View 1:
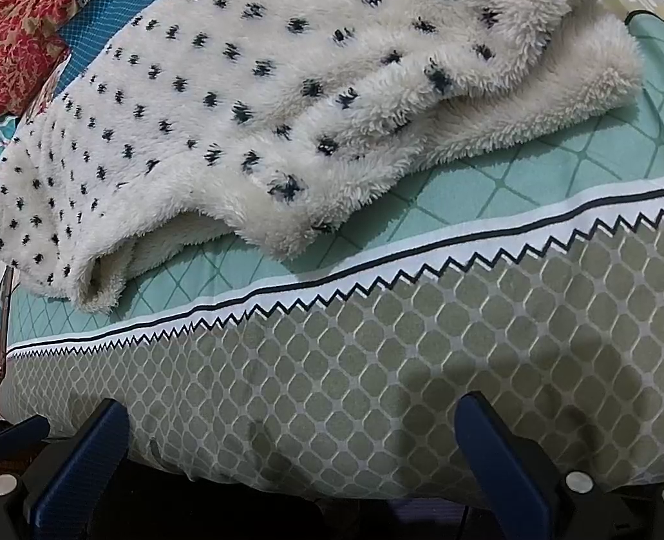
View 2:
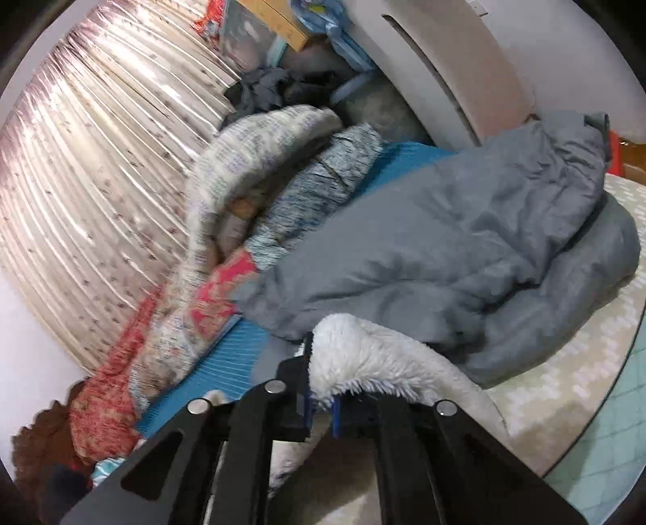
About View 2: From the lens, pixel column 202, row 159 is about 26.0 inches away.
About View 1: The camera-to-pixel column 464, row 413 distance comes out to 4.1 inches.
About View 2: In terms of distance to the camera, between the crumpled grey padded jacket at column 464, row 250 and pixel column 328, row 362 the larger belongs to the crumpled grey padded jacket at column 464, row 250.
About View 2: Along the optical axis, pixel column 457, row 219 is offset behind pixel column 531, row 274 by 1.8 inches.
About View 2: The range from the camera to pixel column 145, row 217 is 38.6 inches.
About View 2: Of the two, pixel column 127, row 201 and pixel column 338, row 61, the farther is pixel column 127, row 201.
